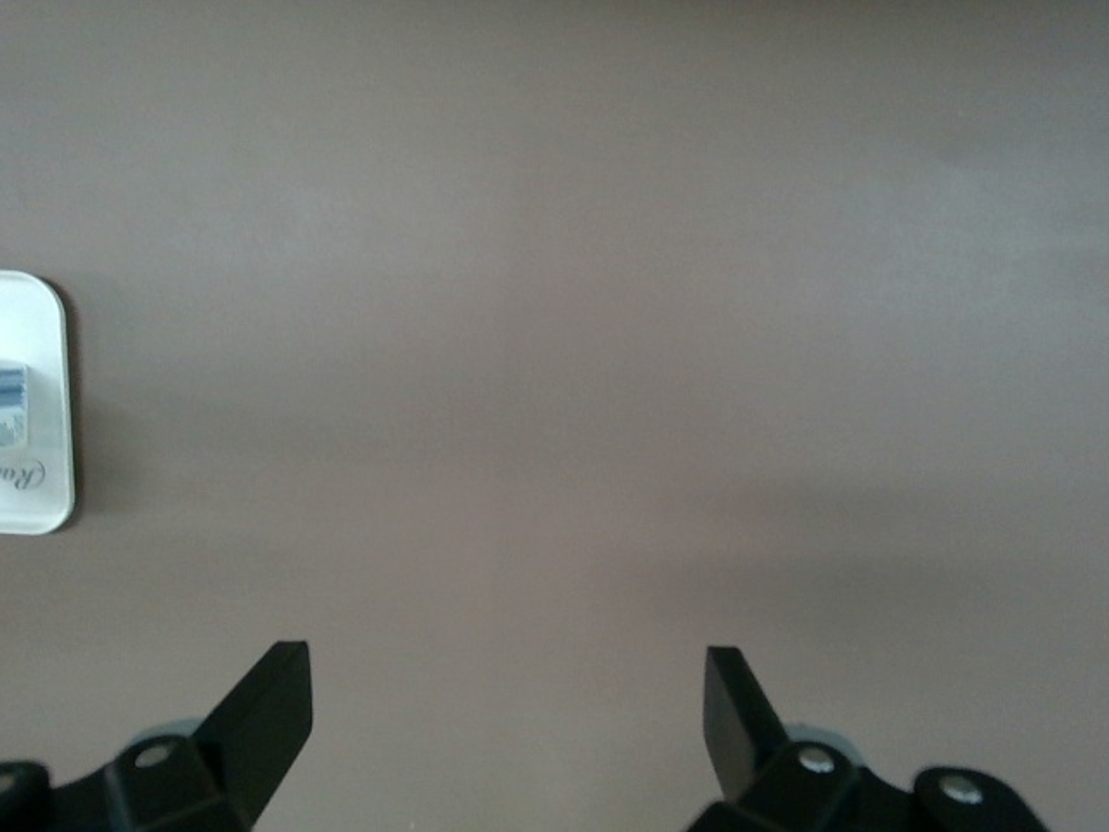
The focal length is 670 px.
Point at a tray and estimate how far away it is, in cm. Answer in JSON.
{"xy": [40, 467], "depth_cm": 56.0}
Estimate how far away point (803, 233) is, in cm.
53.9
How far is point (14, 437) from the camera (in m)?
0.556
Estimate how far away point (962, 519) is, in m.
0.569
